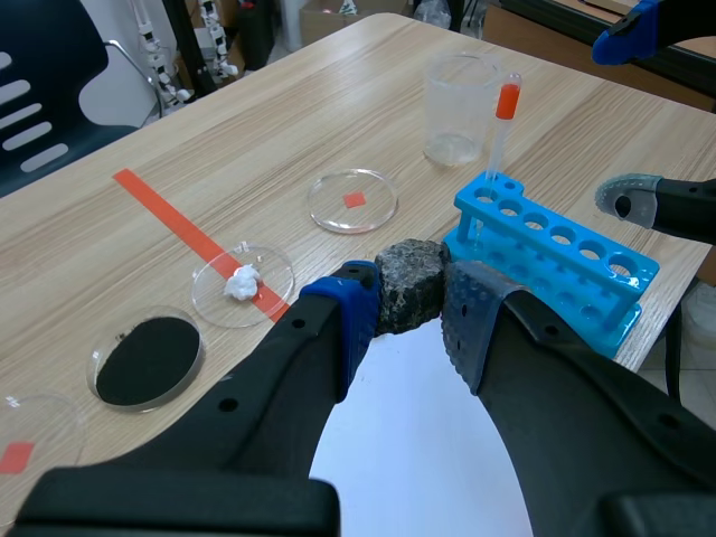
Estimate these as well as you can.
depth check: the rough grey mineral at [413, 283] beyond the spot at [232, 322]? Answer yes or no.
No
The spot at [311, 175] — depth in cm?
48.0 cm
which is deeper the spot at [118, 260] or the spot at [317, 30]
The spot at [317, 30]
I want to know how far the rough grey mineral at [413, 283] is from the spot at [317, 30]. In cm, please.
207.7 cm
